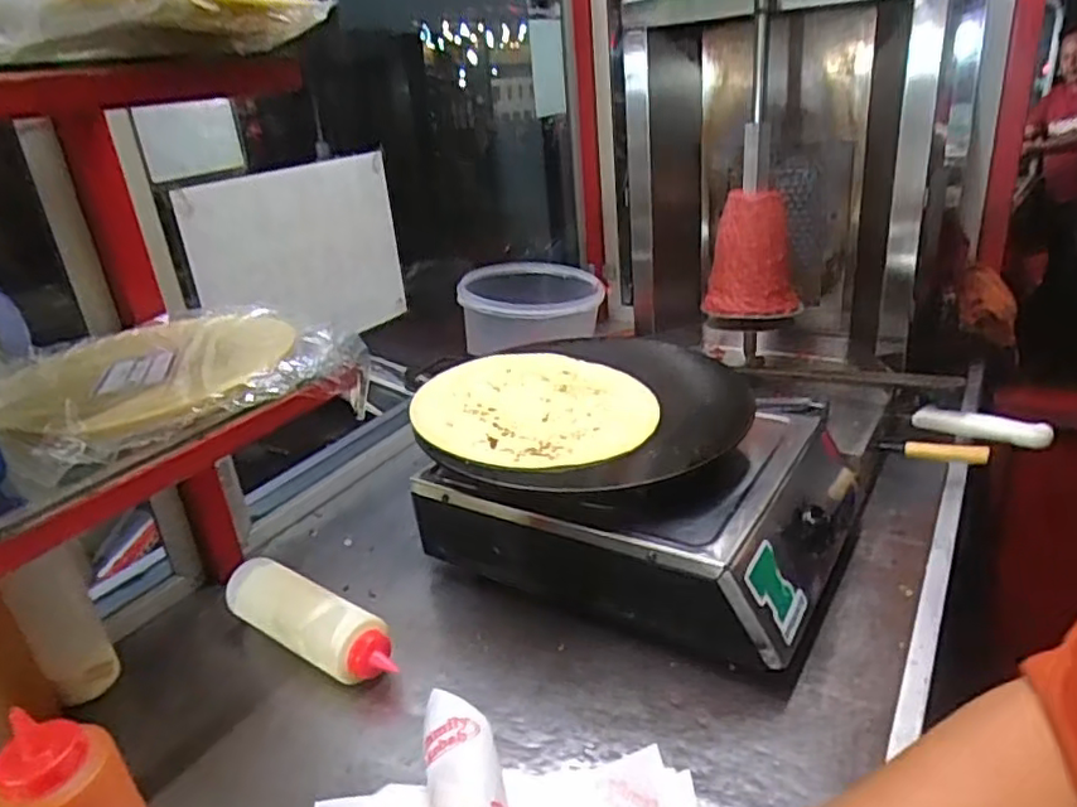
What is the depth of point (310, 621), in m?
0.653
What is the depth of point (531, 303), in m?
1.030
